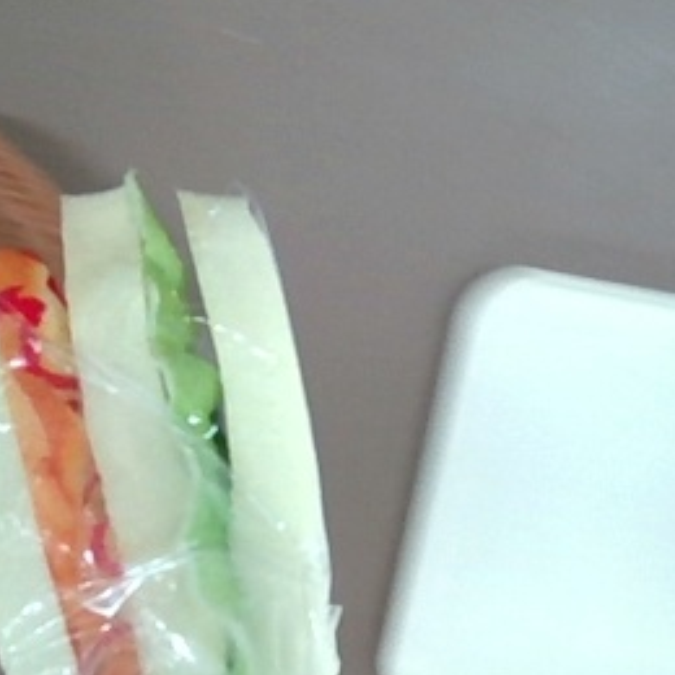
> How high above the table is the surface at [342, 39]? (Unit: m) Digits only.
0.000
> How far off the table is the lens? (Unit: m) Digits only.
0.529
